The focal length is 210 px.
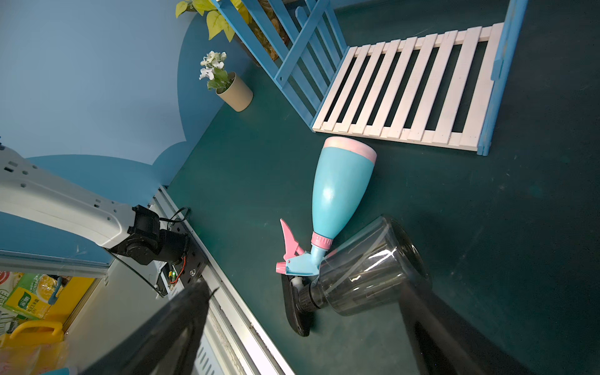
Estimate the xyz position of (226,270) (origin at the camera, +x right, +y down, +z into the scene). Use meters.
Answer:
(-0.151, 0.178, 0.429)

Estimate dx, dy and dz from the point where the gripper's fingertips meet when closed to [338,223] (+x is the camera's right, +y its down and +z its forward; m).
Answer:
(0.057, 0.013, 0.214)

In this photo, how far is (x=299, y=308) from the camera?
0.291 m

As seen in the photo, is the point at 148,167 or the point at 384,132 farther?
the point at 148,167

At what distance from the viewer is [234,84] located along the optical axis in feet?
2.055

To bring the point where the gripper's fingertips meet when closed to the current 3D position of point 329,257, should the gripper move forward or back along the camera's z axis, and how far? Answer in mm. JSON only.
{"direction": "forward", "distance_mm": 178}

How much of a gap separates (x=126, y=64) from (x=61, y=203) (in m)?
0.433

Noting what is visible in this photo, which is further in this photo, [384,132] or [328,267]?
[384,132]

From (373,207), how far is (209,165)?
1.652ft

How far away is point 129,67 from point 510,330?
2.956ft

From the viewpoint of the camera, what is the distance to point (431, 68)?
37.1 centimetres

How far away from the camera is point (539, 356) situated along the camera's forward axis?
0.192 meters

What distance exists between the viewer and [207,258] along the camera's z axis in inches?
18.66

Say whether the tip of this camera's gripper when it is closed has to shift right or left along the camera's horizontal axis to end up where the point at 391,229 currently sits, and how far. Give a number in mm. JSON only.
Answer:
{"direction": "right", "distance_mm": 98}

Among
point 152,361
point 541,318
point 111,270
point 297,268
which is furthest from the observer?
point 111,270

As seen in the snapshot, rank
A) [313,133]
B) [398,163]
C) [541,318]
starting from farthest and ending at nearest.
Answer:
[313,133], [398,163], [541,318]

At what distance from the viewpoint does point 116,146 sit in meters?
0.621

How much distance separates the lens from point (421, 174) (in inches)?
12.22

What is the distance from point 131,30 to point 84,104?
226 millimetres

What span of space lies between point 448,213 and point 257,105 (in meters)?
0.543

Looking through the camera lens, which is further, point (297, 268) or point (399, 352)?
point (297, 268)

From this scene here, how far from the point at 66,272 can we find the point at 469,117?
104.4 centimetres

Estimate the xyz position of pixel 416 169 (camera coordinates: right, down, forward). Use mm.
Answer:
(176, -11, 318)

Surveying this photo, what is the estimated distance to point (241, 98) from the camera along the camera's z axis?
65.1cm

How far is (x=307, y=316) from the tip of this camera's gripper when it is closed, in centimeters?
24.6

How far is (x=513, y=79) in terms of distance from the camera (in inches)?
11.70

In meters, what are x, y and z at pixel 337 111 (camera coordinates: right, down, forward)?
(0.078, -0.127, 0.432)
